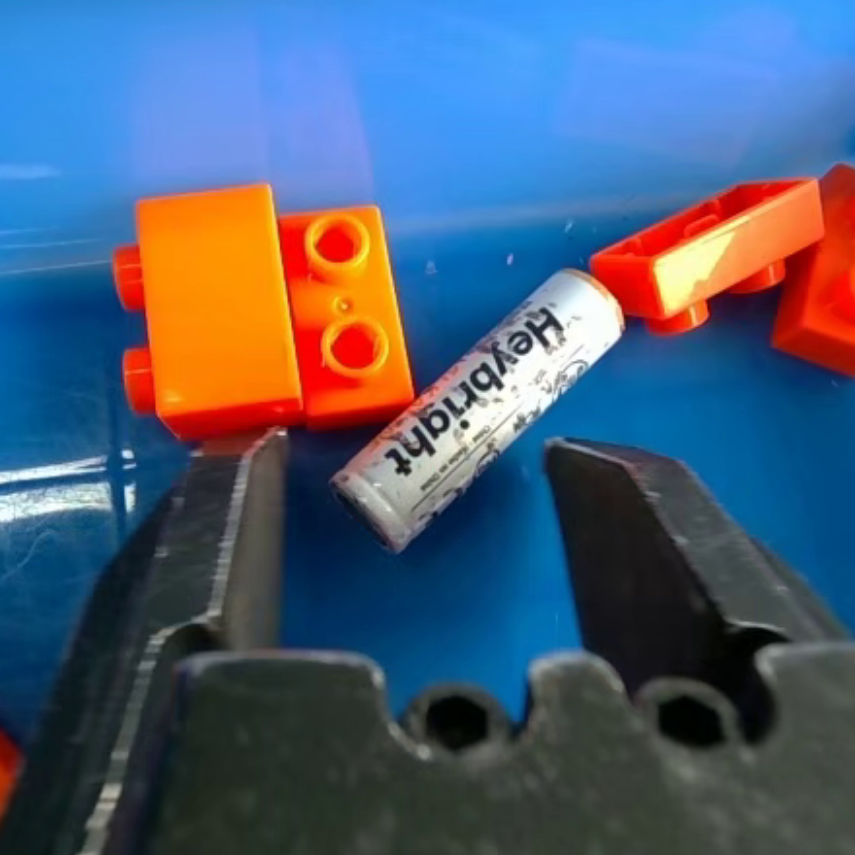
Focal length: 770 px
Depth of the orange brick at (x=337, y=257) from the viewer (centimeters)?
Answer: Around 10.7 cm.
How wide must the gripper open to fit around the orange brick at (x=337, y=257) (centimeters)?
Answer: The orange brick at (x=337, y=257): about 1.4 cm.
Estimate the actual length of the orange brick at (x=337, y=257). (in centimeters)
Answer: 2.9 cm.
